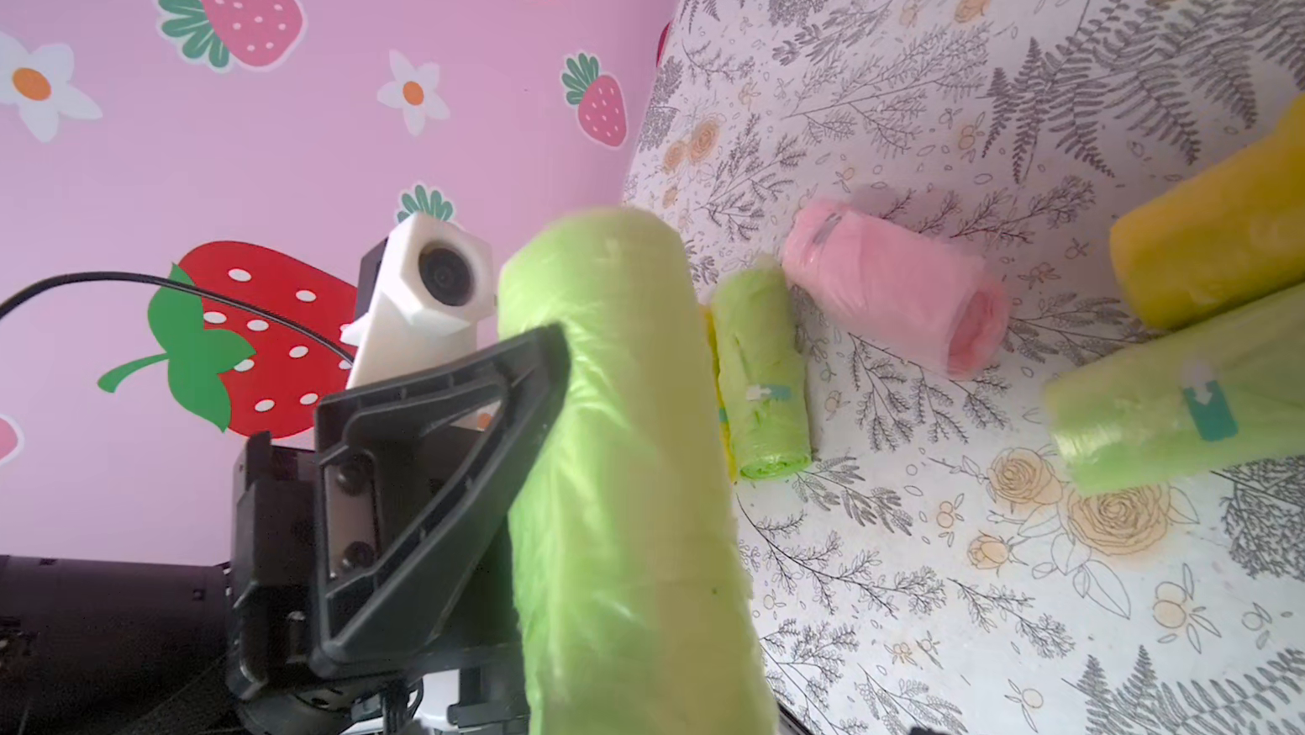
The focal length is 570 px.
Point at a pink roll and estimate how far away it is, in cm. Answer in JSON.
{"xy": [893, 283], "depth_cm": 29.2}
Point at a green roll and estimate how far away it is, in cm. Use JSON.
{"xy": [1218, 416], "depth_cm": 20.5}
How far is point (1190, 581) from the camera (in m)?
0.235
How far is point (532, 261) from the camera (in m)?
0.124
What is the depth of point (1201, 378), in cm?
20.8
